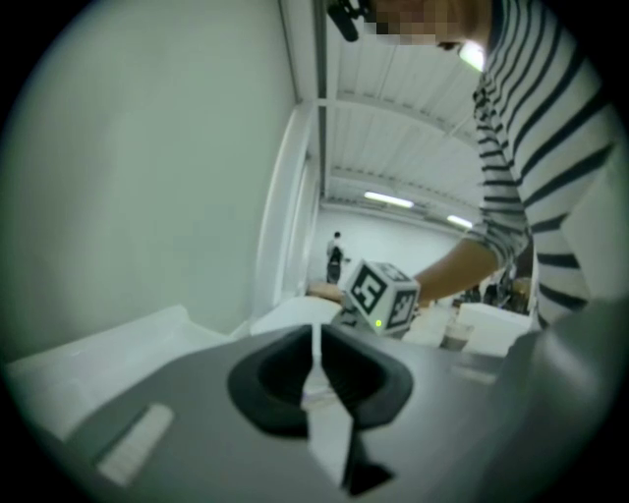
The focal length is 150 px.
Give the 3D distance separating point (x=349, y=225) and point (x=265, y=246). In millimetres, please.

approx. 2976 millimetres

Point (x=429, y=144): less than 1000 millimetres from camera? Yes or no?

no

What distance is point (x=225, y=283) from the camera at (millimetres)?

approx. 667 millimetres

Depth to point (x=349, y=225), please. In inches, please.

approx. 144.6 inches

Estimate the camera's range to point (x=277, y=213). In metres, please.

approx. 1.044 metres

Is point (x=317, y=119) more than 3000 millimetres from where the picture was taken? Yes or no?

no

